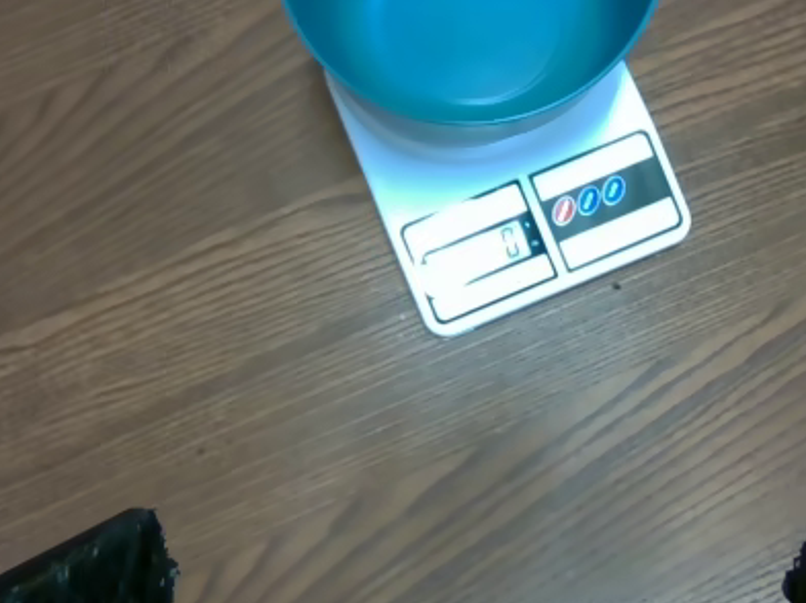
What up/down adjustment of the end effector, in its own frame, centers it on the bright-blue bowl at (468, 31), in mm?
52 mm up

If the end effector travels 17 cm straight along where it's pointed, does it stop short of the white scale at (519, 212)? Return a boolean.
true

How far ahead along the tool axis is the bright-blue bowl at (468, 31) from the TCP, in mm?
301 mm

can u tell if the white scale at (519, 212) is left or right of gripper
right

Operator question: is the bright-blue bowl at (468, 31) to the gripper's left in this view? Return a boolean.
true

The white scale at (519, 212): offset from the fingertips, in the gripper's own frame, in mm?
12 mm right, 34 mm down and 267 mm forward

